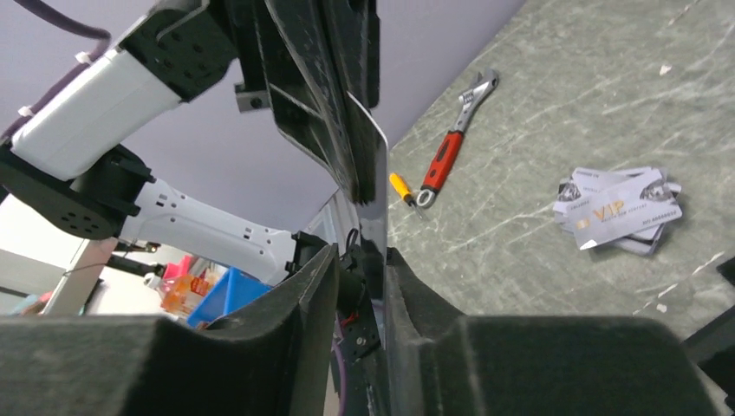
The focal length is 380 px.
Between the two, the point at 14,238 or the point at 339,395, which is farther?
the point at 14,238

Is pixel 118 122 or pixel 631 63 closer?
pixel 118 122

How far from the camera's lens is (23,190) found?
0.349m

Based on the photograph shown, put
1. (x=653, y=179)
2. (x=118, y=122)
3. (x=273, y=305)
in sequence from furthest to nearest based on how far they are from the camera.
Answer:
(x=653, y=179) → (x=118, y=122) → (x=273, y=305)

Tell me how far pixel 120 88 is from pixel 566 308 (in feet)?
1.412

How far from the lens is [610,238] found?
0.343m

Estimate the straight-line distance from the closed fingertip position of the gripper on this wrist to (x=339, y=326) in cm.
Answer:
48.1

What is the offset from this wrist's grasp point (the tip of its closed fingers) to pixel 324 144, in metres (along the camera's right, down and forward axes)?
(-0.018, -0.048, 0.028)

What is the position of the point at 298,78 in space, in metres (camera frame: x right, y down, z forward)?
(-0.037, -0.062, 0.182)

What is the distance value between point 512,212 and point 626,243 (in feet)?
0.458

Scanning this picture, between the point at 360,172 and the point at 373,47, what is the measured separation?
8.7 cm

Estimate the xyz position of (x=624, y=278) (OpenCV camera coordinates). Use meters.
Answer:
(0.224, 0.065, 0.334)

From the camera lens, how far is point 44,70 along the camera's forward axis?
0.599 metres

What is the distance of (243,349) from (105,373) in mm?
16

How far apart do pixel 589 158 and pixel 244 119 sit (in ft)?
1.856

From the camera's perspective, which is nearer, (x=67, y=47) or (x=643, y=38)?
(x=643, y=38)

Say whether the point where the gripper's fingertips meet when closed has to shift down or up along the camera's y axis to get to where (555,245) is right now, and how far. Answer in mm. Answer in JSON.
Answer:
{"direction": "down", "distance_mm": 23}

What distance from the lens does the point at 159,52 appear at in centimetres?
25.6

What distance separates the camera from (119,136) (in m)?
0.326

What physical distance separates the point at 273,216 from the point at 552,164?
589 mm

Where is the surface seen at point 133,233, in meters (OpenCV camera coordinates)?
(-0.270, 0.031, 0.419)

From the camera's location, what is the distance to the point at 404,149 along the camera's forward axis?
0.719 m

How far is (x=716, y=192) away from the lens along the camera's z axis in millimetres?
313

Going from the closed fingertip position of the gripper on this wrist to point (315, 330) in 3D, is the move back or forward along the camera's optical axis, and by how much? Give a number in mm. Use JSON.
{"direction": "back", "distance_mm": 55}

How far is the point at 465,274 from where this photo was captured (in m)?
0.470

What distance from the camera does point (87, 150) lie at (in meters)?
0.335

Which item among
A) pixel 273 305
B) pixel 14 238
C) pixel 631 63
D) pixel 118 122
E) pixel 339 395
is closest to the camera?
pixel 273 305
